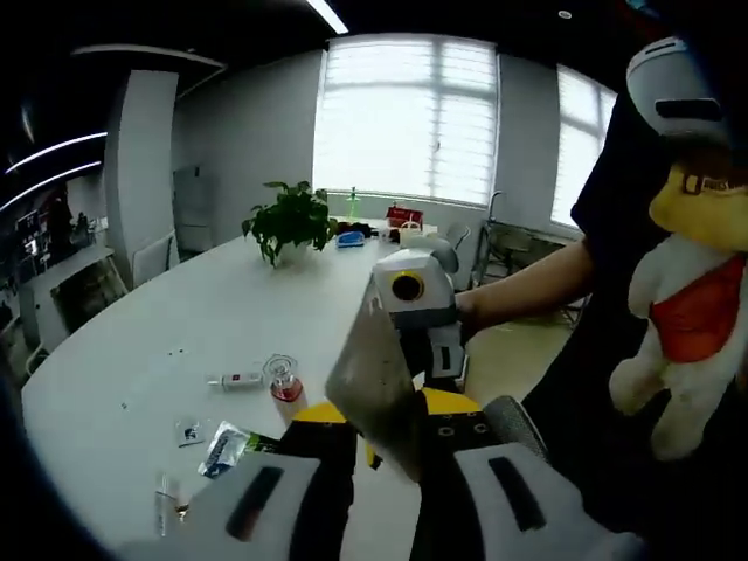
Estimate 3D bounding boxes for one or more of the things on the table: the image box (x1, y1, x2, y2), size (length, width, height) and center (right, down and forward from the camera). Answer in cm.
- small clear tube: [207, 372, 264, 392]; [12.3, 2.5, 3.2]; [-27.5, 20.4, 40.2] cm

